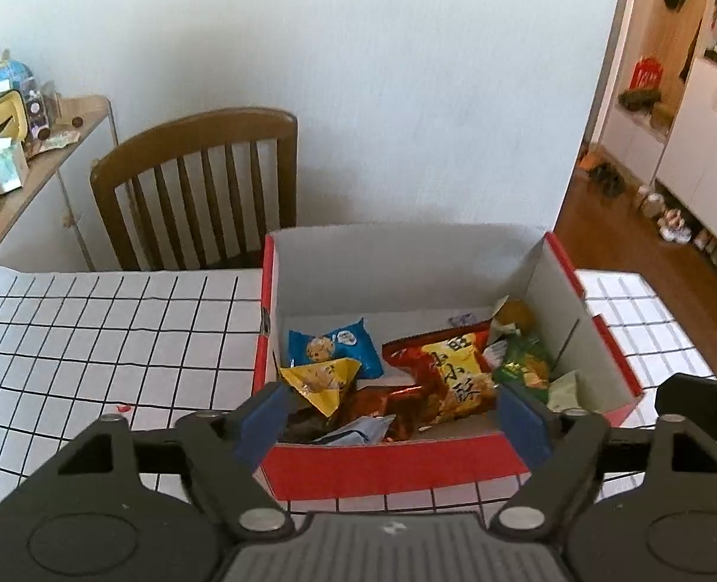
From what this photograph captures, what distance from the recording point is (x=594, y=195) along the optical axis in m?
2.27

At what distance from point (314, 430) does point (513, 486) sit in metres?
0.17

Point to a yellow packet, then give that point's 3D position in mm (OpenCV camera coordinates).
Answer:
(321, 380), at (-31, 73, 354)

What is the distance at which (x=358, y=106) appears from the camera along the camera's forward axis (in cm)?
102.7

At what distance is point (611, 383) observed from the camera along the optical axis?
313 mm

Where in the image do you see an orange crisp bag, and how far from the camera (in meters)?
(456, 372), 0.347 meters

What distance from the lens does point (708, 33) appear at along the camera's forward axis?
4.815ft

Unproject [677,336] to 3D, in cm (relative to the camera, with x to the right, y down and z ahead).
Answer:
(40.7, 6.1, 45.8)

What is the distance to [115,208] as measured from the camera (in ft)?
2.52

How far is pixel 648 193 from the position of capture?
6.862 feet

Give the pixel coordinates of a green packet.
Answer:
(525, 369)

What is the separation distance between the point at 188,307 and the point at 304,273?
0.492 feet

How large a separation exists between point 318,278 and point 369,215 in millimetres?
848

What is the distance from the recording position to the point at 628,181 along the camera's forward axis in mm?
2303

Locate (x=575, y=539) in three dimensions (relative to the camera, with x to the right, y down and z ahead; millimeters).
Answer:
(30, 36, 50)

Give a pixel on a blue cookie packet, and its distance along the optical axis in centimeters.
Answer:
(335,345), 39.3 centimeters

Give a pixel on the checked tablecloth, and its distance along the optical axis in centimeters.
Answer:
[73,327], 44.0 centimeters

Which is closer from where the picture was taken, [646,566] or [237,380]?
[646,566]

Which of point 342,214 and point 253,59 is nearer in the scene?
point 253,59

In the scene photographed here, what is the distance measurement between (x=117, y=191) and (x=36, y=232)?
19.0 cm

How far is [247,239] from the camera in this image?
1056 mm

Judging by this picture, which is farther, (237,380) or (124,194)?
(124,194)
